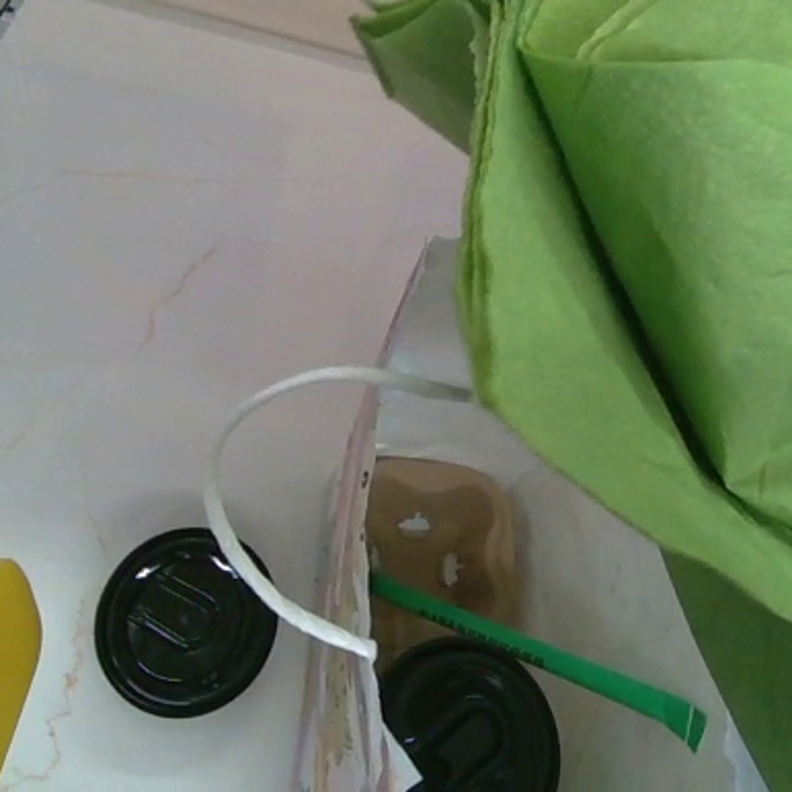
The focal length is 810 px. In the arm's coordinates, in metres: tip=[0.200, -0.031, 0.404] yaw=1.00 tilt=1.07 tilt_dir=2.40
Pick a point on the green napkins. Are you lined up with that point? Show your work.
Green napkins: at (692, 218)
Spot straight below the gripper: (225, 787)
Offset right in the picture ≈ 0.032 m
Offset up in the picture ≈ 0.049 m
Picture right, in the arm's axes = (cos(yaw), sin(yaw)) = (cos(1.00), sin(1.00)) = (0.540, 0.841)
Picture up, in the arm's axes = (-sin(yaw), cos(yaw)) = (-0.841, 0.540)
Move = offset right × picture right + offset up × picture up = 0.032 × (0.540, 0.841) + 0.049 × (-0.841, 0.540) = (-0.024, 0.053) m
Goal = tip + move = (0.200, -0.031) + (-0.024, 0.053) = (0.176, 0.022) m
Distance to move = √((-0.024)² + 0.053²) = 0.058 m
Lined up (within 0.02 m)? 0.058 ≥ 0.02, so no
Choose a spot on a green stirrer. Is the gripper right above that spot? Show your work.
Green stirrer: at (538, 657)
Spot straight below the gripper: (225, 787)
Offset right in the picture ≈ 0.121 m
Offset up in the picture ≈ 0.045 m
Picture right, in the arm's axes = (cos(yaw), sin(yaw)) = (cos(1.00), sin(1.00)) = (0.540, 0.841)
Picture up, in the arm's axes = (-sin(yaw), cos(yaw)) = (-0.841, 0.540)
Move = offset right × picture right + offset up × picture up = 0.121 × (0.540, 0.841) + 0.045 × (-0.841, 0.540) = (0.027, 0.126) m
Goal = tip + move = (0.200, -0.031) + (0.027, 0.126) = (0.227, 0.095) m
Distance to move = √(0.027² + 0.126²) = 0.129 m
Lined up (within 0.02 m)? 0.129 ≥ 0.02, so no
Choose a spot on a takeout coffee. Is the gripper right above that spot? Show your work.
Takeout coffee: at (470, 715)
Spot straight below the gripper: (225, 787)
Offset right in the picture ≈ 0.092 m
Offset up in the picture ≈ 0.022 m
Picture right, in the arm's axes = (cos(yaw), sin(yaw)) = (cos(1.00), sin(1.00)) = (0.540, 0.841)
Picture up, in the arm's axes = (-sin(yaw), cos(yaw)) = (-0.841, 0.540)
Move = offset right × picture right + offset up × picture up = 0.092 × (0.540, 0.841) + 0.022 × (-0.841, 0.540) = (0.031, 0.089) m
Goal = tip + move = (0.200, -0.031) + (0.031, 0.089) = (0.231, 0.058) m
Distance to move = √(0.031² + 0.089²) = 0.094 m
Lined up (within 0.02 m)? 0.094 ≥ 0.02, so no
